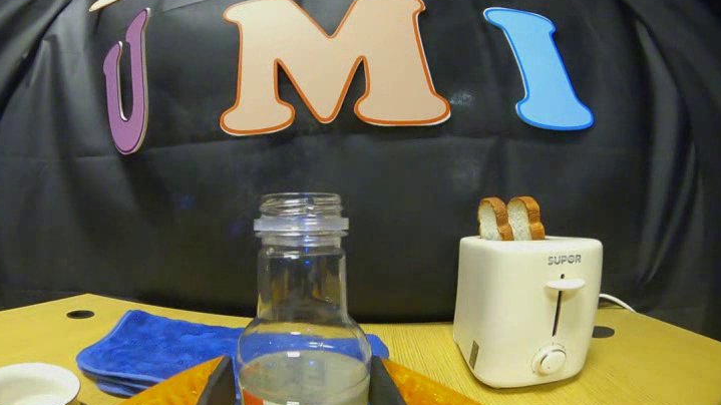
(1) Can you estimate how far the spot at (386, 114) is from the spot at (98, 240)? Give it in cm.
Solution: ~65.0 centimeters.
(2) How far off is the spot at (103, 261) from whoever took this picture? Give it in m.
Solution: ~0.515 meters.
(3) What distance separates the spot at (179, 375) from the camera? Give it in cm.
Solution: ~10.2 centimeters.
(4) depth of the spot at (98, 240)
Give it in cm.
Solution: ~51.4 centimeters.
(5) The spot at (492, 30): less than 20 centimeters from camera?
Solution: Nope.
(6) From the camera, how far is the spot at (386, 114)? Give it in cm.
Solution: ~48.4 centimeters.
